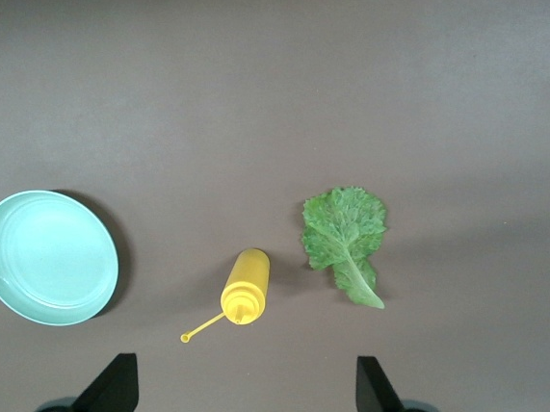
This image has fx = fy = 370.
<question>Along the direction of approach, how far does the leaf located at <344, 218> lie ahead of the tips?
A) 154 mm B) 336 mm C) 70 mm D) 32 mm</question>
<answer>B) 336 mm</answer>
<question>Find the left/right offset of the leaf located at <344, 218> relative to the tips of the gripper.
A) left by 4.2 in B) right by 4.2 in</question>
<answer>B) right by 4.2 in</answer>
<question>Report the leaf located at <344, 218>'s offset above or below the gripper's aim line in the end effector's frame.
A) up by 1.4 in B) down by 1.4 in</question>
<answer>A) up by 1.4 in</answer>
